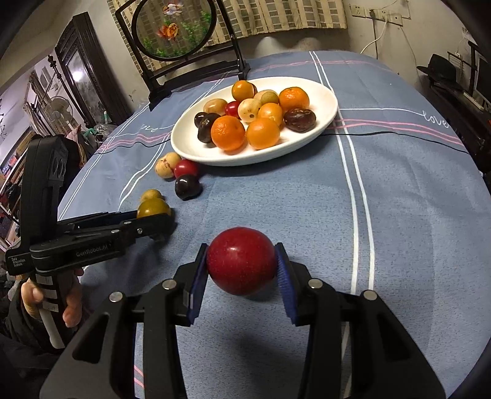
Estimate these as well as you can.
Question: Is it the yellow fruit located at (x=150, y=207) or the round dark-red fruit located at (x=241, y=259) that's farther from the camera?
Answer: I think the yellow fruit.

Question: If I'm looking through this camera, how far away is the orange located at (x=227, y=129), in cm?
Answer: Roughly 21.0 centimeters.

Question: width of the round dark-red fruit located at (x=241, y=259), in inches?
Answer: About 1.5 inches across.

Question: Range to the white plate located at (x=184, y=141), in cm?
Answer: That's 26.8 centimeters.

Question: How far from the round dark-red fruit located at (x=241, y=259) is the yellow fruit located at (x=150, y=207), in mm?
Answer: I get 129 millimeters.

